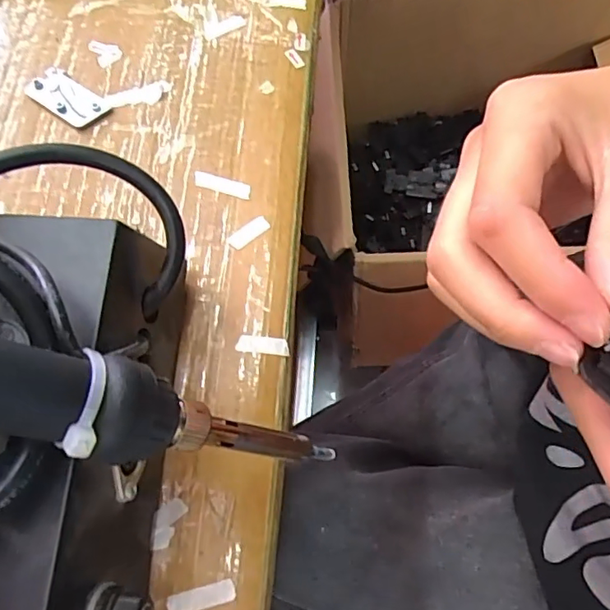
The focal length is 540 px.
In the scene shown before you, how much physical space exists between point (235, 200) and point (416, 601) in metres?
0.280

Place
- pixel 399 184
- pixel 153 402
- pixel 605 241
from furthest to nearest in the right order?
pixel 399 184
pixel 605 241
pixel 153 402

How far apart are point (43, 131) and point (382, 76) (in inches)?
32.67

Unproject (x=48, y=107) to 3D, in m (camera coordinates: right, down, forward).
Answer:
(-0.108, -0.084, 0.227)

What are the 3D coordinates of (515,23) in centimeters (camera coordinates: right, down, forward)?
(33.2, -44.5, 84.9)

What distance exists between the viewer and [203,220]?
21.0 cm

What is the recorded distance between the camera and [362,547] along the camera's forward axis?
1.151ft

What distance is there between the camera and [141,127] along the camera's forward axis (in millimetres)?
224

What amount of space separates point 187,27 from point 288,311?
0.474 ft

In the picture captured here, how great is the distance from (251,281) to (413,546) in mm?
237

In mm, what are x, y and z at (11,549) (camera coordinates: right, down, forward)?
(-66, 55, 120)

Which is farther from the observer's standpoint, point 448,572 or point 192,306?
point 448,572

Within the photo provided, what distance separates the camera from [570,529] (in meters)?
0.327

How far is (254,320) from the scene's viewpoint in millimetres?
197

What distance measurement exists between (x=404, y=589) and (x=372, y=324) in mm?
393

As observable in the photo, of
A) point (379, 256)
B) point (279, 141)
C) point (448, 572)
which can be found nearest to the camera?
point (279, 141)

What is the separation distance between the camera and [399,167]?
954 millimetres

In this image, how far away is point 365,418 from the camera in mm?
434

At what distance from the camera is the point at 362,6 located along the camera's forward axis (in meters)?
0.811

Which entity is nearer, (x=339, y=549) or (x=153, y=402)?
(x=153, y=402)

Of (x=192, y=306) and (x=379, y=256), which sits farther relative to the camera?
(x=379, y=256)

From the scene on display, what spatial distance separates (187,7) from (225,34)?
2.4 cm

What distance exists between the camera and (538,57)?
0.906 meters
